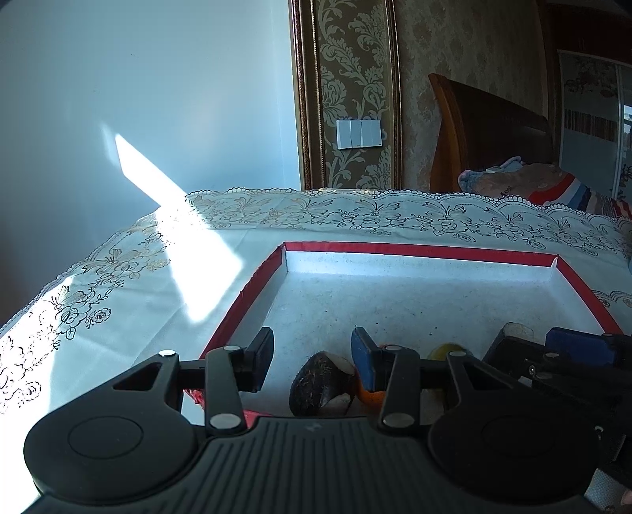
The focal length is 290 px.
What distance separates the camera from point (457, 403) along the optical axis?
63 mm

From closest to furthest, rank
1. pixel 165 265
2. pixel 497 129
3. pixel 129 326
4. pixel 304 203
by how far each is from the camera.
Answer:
pixel 129 326
pixel 165 265
pixel 304 203
pixel 497 129

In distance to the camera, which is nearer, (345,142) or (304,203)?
(304,203)

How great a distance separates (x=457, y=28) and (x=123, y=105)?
1.419 metres

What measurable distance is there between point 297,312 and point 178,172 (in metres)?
0.634

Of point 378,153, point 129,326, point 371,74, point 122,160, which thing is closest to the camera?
point 129,326

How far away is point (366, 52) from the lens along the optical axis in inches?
29.22

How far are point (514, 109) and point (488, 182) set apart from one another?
93.3 centimetres

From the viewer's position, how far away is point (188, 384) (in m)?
0.087

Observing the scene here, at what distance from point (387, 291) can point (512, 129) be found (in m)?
1.691

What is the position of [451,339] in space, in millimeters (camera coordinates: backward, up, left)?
(-210, -60, -110)

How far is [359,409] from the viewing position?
6.07 inches

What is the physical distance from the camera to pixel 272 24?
2.021ft

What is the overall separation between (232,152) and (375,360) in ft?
2.516

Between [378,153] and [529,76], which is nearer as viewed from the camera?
[378,153]

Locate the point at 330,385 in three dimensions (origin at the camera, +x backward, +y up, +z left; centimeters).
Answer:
(-14.6, -6.4, -1.0)

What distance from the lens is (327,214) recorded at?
0.466m

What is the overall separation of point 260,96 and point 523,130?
1694 millimetres

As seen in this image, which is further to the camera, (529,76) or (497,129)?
(529,76)

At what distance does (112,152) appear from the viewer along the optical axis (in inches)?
23.10

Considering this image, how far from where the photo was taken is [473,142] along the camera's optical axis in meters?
1.043

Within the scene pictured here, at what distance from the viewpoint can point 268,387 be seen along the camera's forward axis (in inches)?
7.25

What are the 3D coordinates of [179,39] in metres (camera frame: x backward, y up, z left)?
(-0.541, 0.578, 0.343)
